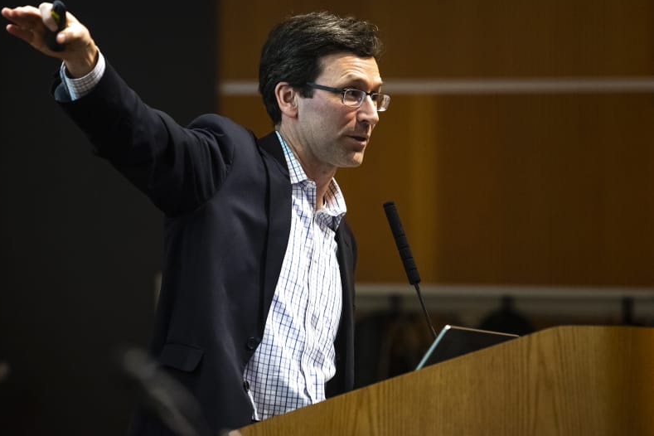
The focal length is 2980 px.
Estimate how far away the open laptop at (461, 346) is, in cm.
388.9
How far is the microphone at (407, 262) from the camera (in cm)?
418.3
